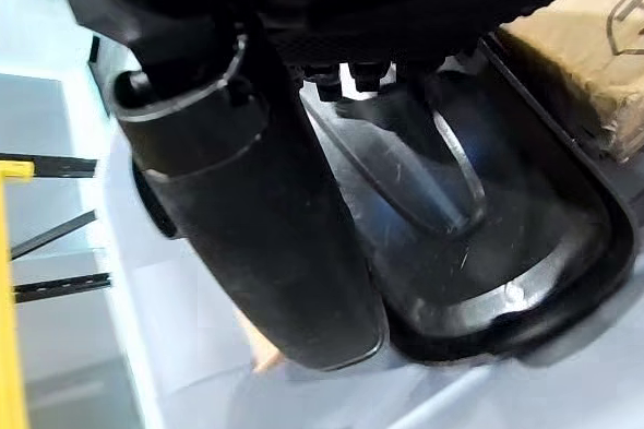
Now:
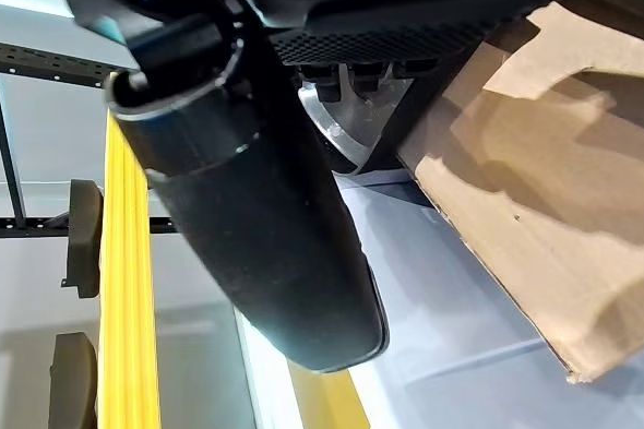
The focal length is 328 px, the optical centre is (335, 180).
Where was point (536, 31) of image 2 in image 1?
hidden
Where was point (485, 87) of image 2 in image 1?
hidden
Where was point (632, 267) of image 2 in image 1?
hidden
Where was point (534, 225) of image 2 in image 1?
hidden
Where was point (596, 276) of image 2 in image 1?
hidden
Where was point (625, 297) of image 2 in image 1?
hidden
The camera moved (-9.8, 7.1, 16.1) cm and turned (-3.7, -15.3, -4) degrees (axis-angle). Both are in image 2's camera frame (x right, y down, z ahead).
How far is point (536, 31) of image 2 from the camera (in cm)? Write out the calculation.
Same point in image 1: hidden, so can't triangulate
Depth ≈ 16.9 cm
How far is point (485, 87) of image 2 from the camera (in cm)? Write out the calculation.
Same point in image 1: hidden, so can't triangulate
Depth ≈ 19.3 cm
